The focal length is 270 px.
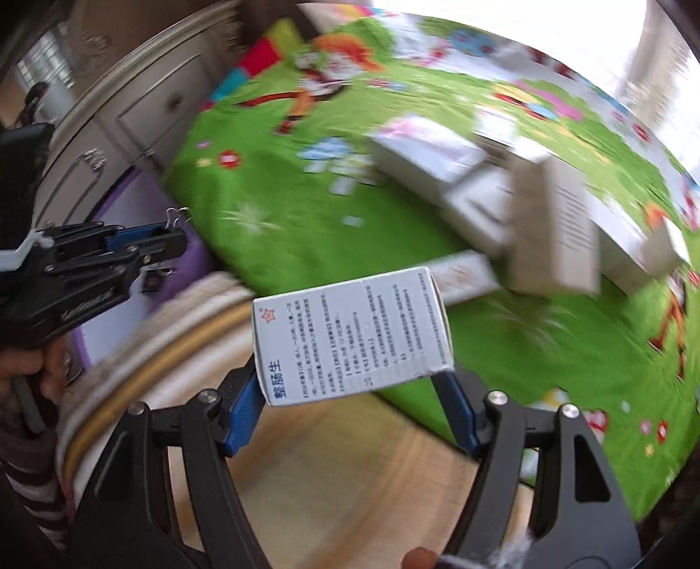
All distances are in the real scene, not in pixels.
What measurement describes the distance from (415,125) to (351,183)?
85 mm

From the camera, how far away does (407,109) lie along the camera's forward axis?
296mm

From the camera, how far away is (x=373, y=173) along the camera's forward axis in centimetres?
24.8

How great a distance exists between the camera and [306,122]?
304 mm

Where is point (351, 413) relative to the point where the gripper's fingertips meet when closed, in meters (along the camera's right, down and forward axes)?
(-0.002, 0.049, 0.019)

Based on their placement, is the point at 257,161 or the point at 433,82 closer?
the point at 257,161

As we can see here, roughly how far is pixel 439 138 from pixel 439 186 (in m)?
0.06

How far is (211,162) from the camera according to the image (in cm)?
26.5

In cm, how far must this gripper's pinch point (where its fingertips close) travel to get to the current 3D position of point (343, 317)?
4.5

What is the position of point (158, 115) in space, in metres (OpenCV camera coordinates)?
(-0.382, -0.306, 0.355)

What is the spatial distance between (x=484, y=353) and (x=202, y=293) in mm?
226

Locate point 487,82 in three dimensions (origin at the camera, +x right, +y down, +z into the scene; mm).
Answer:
(228, -324, 332)

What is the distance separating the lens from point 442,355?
8.5cm

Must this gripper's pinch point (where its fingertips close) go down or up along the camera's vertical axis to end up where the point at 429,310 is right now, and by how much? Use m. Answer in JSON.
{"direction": "up", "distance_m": 0.023}

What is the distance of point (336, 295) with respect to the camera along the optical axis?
9.2 centimetres

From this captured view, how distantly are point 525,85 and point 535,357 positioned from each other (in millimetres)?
471

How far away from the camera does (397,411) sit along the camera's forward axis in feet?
0.54

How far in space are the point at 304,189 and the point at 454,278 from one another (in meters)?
0.16

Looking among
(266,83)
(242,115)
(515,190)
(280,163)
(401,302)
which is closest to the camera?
(401,302)

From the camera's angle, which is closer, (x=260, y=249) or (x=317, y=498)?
(x=317, y=498)

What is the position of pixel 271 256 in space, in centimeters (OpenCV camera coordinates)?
(-6.9, -1.3, 22.2)

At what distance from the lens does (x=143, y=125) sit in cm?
34.1

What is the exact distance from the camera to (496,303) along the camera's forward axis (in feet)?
0.60

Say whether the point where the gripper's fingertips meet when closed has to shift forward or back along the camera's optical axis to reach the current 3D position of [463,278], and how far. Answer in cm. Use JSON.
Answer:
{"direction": "forward", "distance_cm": 4.9}

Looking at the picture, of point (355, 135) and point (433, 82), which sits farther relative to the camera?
point (433, 82)

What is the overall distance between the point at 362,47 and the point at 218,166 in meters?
0.34

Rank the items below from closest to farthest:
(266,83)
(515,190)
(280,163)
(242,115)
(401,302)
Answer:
(401,302)
(515,190)
(280,163)
(242,115)
(266,83)
